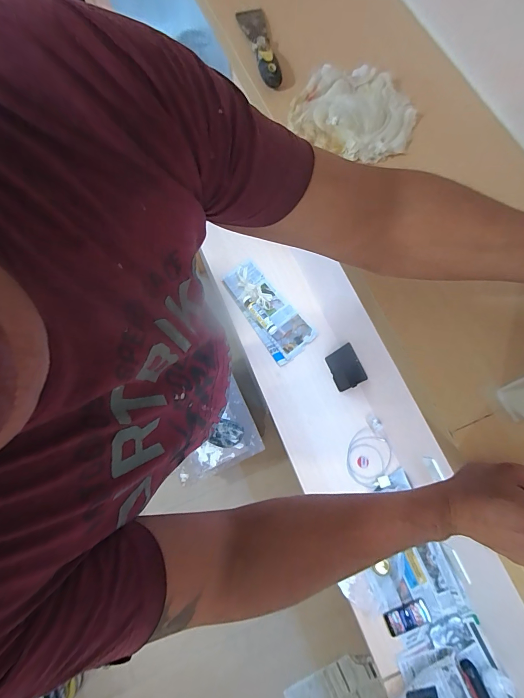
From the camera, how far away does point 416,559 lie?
3.983ft

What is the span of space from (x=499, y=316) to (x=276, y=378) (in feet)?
3.39

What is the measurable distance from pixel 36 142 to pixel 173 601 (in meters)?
0.32

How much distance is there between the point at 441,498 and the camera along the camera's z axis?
355 millimetres

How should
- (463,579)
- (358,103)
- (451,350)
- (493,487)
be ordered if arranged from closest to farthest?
(493,487) < (451,350) < (358,103) < (463,579)

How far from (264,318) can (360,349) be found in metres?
0.43

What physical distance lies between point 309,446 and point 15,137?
4.430ft

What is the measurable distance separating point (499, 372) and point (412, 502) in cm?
19.9

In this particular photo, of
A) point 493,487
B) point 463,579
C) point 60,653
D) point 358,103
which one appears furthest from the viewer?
point 463,579

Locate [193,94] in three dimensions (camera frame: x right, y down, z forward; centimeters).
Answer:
(-4.0, -15.0, 19.4)

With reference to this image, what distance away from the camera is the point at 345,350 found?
1.39 m

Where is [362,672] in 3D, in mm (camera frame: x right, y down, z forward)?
(504, 1617, 1642)

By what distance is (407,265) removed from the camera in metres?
0.34

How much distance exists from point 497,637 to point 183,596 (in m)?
1.40

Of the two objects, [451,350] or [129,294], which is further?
[451,350]

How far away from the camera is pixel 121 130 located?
0.570 ft

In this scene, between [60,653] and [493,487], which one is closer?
[60,653]

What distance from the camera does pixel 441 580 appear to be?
118.2 centimetres

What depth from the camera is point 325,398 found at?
1418 mm

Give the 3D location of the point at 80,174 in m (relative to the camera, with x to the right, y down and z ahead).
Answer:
(-0.095, -0.091, 0.172)

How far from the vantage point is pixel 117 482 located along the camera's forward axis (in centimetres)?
24.2

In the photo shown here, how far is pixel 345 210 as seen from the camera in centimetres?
28.8
